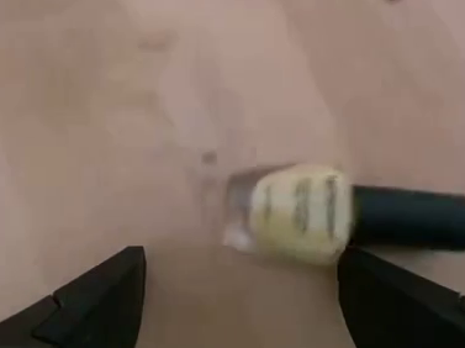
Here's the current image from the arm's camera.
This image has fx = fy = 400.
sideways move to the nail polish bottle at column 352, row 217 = Right 2.7 centimetres.
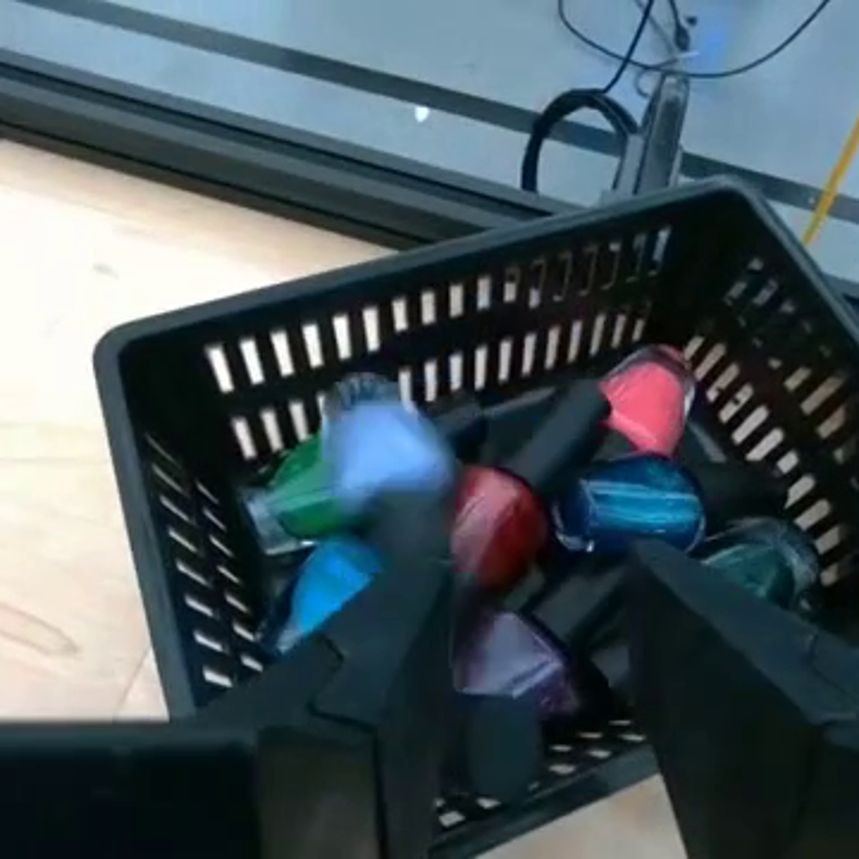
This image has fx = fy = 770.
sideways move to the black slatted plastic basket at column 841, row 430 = Right 7.6 centimetres.
